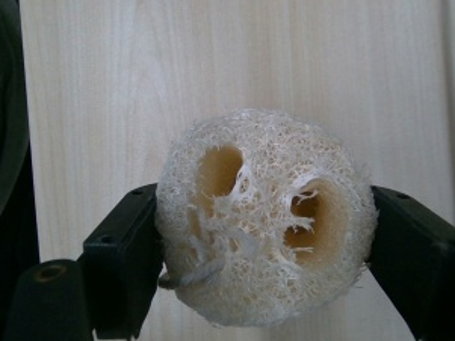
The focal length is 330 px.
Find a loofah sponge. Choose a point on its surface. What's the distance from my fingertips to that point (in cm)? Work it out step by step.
Where the fingertips would meet: at (258, 200), depth ≈ 11.2 cm
Loofah sponge: at (266, 215), depth ≈ 7.5 cm
Ahead = object depth − fingertip depth = 7.5 − 11.2 = -3.7 cm
Right of the fingertips ≈ -0.1 cm
Down from the fingertips ≈ 0.1 cm
Straight-line distance = √(ahead² + right² + down²) = √((-3.7)² + (-0.1)² + 0.1²) = 3.7 cm
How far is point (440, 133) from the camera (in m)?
0.165
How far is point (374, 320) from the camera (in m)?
0.169
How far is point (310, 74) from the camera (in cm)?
17.0
